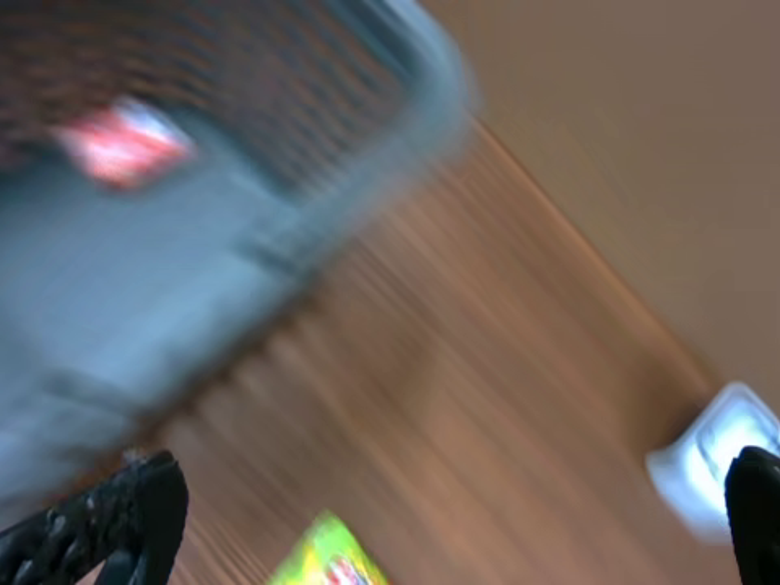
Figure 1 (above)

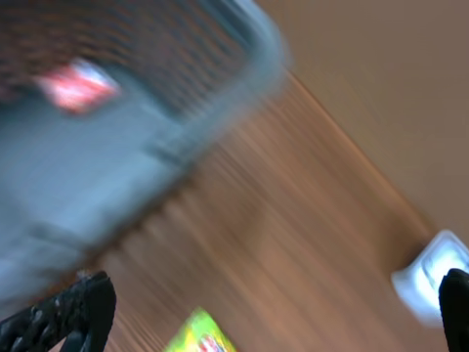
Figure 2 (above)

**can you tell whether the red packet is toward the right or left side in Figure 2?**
left

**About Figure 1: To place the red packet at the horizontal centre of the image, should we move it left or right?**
right

